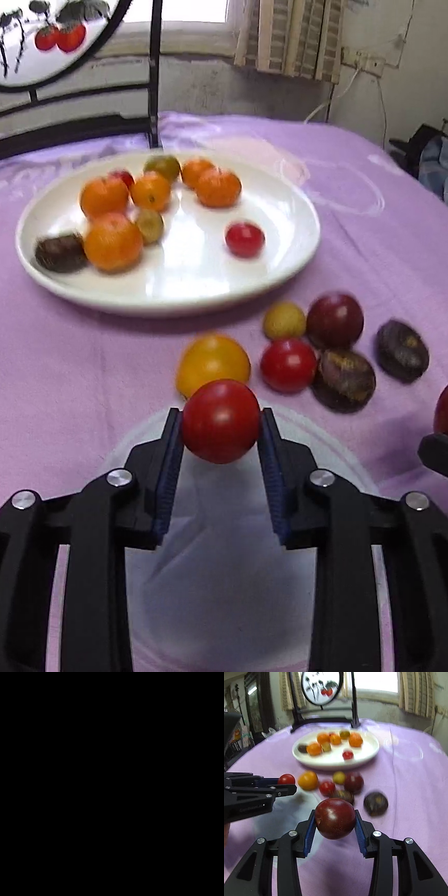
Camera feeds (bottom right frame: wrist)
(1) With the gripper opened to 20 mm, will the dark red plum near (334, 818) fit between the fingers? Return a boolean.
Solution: False
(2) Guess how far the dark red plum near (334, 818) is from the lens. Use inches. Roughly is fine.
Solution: 4
